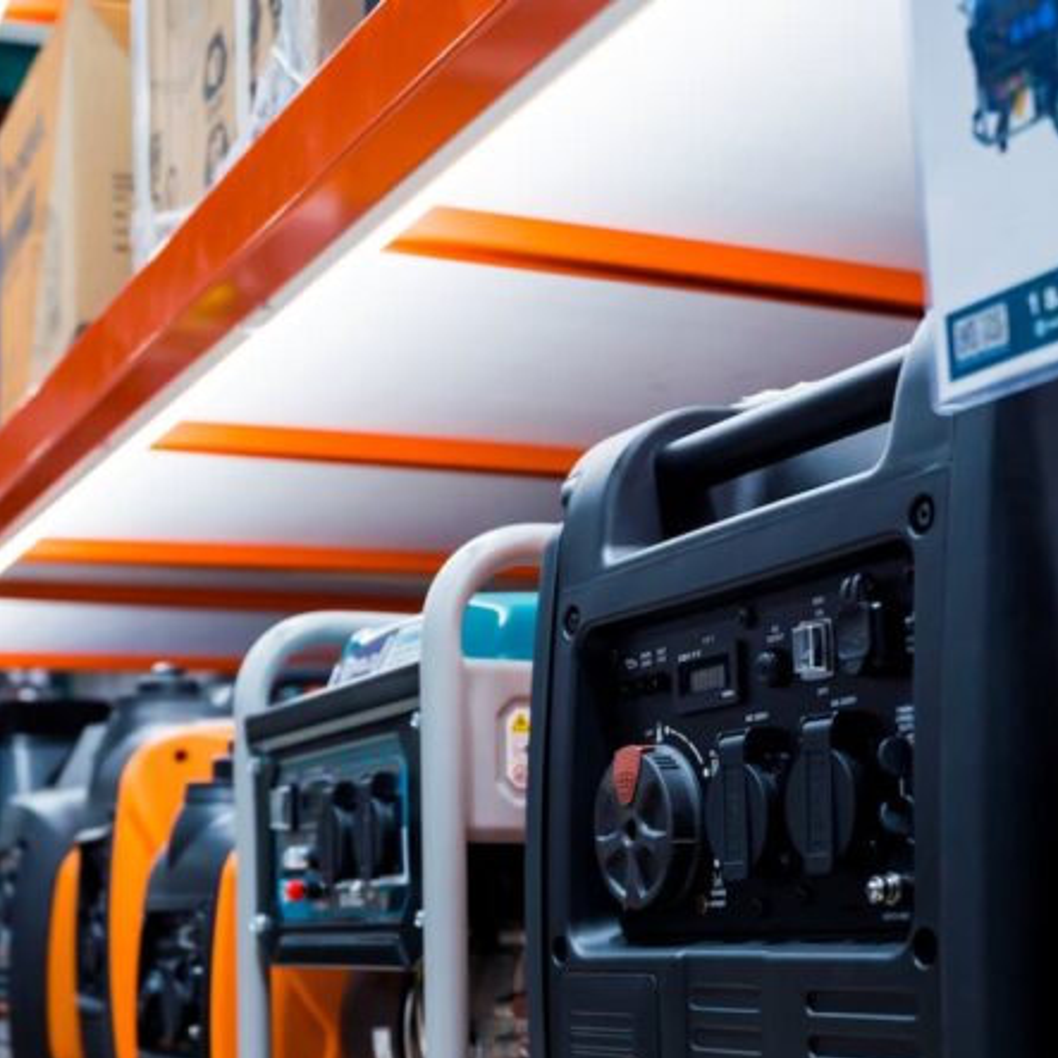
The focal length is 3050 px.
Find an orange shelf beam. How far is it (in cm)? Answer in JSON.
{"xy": [662, 261], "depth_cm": 198.2}
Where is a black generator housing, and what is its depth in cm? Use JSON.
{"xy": [834, 882], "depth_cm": 149.4}
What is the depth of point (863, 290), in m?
2.042
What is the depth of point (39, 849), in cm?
265.2
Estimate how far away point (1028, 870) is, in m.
1.398
